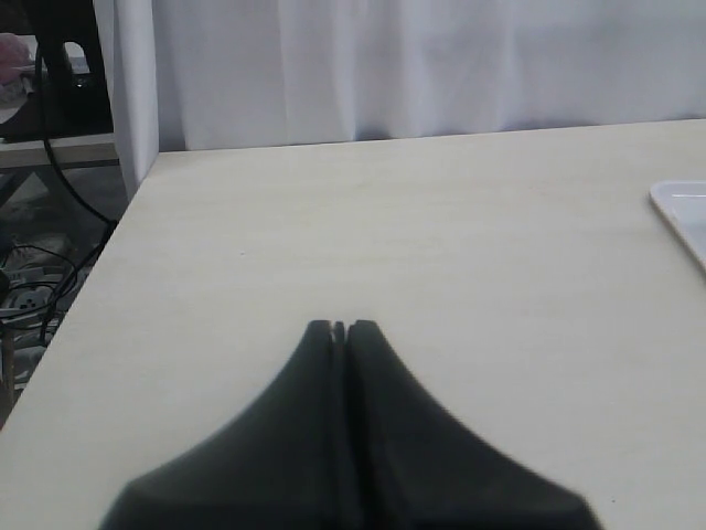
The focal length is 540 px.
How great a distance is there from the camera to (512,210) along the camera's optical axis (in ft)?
1.720

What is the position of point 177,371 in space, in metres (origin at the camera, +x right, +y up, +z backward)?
(-0.117, -0.088, -0.368)

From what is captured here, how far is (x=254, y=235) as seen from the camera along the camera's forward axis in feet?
1.662

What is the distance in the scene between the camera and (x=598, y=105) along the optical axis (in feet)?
2.264

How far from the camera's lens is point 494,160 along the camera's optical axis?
2.029 ft

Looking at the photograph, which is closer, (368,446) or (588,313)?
(368,446)

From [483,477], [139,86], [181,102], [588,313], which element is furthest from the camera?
[181,102]

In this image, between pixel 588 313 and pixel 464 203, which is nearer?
pixel 588 313

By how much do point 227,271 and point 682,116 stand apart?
610 mm

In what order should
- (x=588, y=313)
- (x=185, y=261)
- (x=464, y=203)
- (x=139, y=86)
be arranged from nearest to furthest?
(x=588, y=313), (x=185, y=261), (x=464, y=203), (x=139, y=86)

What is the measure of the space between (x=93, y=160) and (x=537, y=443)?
654 millimetres

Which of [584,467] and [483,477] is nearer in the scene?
[483,477]

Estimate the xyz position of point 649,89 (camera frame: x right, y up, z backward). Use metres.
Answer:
(0.371, 0.187, -0.682)

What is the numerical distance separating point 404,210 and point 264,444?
18.60 inches

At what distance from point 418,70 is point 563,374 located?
1.340 feet

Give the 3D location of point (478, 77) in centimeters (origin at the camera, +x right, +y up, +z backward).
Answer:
(15.3, 19.5, -65.7)

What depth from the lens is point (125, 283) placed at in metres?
0.453

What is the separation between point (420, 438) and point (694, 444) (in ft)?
1.014

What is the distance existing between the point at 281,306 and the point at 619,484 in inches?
9.74

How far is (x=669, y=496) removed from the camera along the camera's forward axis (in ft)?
0.923

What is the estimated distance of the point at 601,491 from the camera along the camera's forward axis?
28.5cm

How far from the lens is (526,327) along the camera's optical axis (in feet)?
1.275

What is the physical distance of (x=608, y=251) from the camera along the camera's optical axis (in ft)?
1.516
